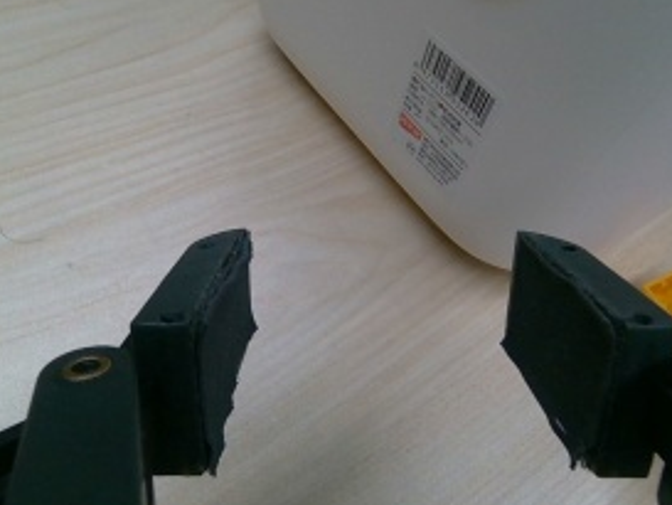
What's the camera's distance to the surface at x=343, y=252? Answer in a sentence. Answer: The surface at x=343, y=252 is at a depth of 6.8 inches.
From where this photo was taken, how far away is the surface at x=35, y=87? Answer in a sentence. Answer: The z-distance from the camera to the surface at x=35, y=87 is 7.6 inches.
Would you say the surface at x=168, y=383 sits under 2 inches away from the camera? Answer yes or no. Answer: no
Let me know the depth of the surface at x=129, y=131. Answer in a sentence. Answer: The photo places the surface at x=129, y=131 at a depth of 7.4 inches.
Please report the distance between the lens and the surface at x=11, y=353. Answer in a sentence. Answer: The range from the camera to the surface at x=11, y=353 is 5.5 inches.
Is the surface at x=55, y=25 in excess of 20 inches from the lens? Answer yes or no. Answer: no
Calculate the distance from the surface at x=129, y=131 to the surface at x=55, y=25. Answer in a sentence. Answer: The real-world distance between the surface at x=129, y=131 and the surface at x=55, y=25 is approximately 2.6 inches.
